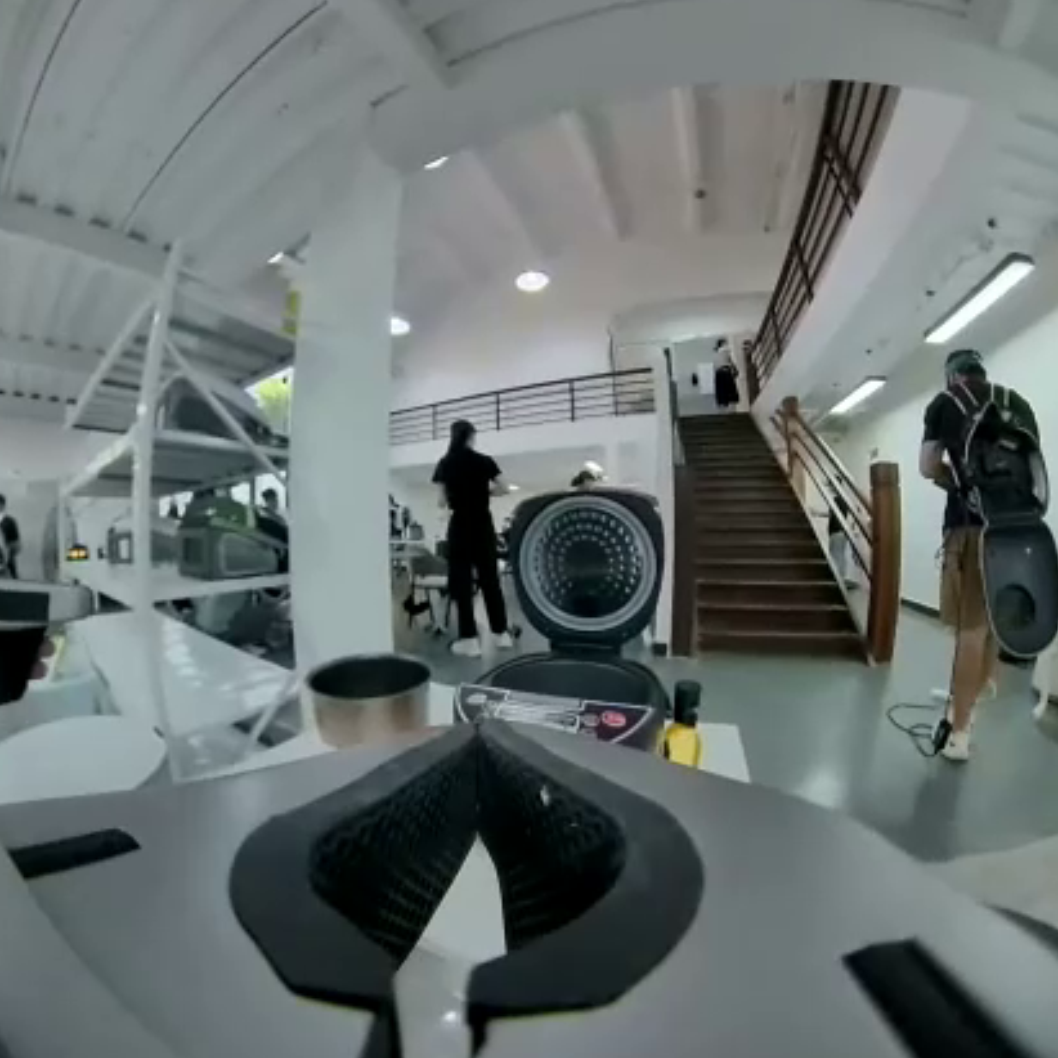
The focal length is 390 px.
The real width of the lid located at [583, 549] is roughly 25.3 cm.
